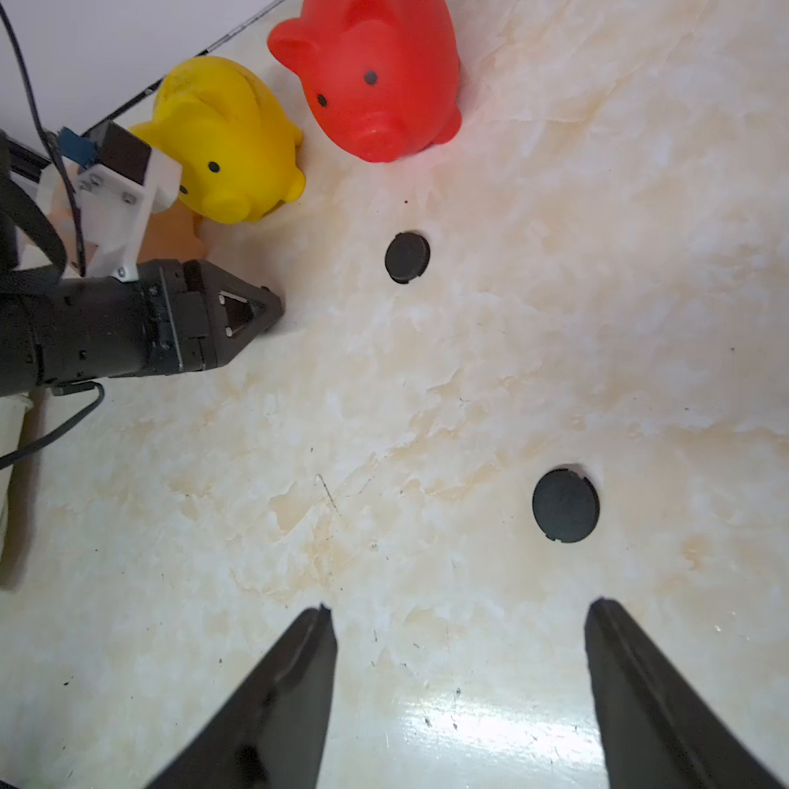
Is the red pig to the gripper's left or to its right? Left.
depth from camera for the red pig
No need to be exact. 26 cm.
